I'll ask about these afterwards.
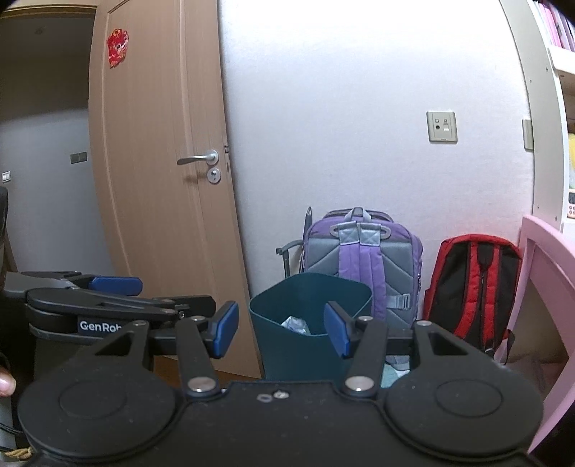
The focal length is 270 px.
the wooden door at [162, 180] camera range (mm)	968
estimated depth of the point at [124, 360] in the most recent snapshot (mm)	61
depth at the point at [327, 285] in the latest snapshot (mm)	664
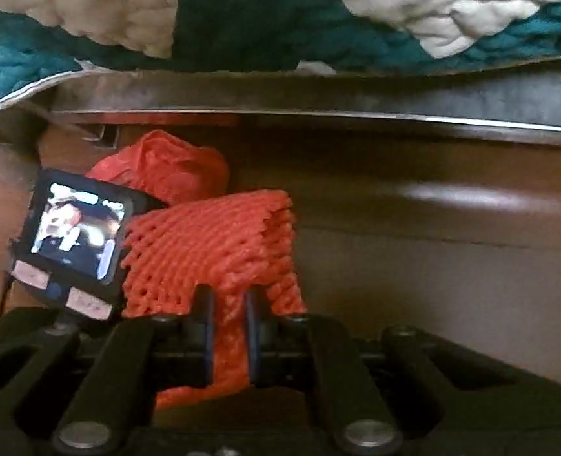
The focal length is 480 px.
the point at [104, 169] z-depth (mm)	485
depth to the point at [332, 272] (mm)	425
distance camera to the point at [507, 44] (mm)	177
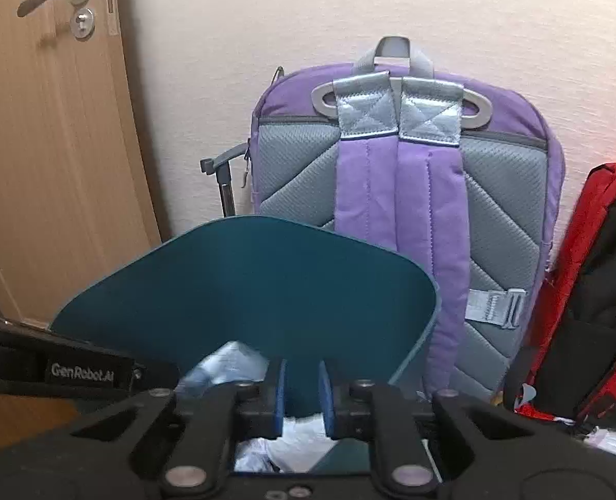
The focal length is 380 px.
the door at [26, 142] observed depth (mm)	623
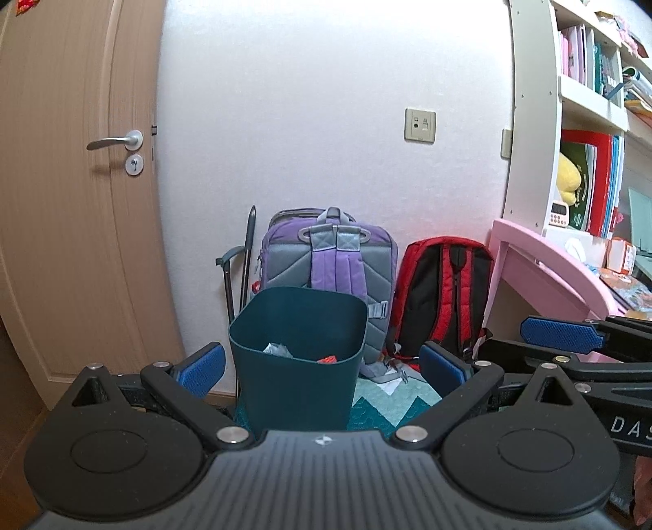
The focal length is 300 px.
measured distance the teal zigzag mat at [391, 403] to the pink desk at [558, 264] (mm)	514
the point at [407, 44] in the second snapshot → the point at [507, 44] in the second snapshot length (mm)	45
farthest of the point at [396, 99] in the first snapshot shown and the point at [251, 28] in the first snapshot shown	point at [251, 28] in the first snapshot shown
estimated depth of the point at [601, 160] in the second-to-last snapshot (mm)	362
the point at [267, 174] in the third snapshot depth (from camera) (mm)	384
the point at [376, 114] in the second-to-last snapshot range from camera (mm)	302
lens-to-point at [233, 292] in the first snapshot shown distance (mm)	1038
